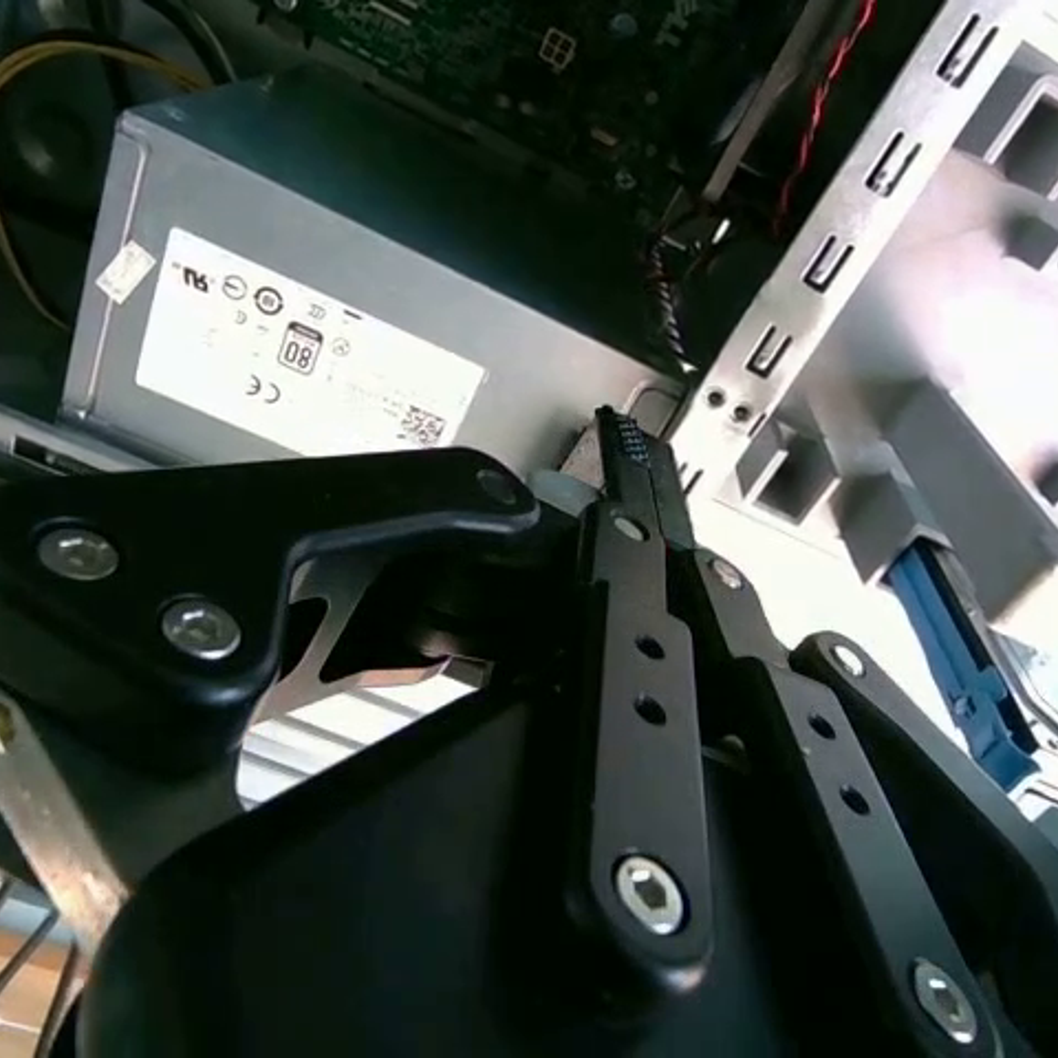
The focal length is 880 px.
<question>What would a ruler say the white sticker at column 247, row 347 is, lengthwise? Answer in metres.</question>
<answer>0.077</answer>
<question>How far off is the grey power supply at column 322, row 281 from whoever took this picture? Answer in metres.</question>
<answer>0.200</answer>
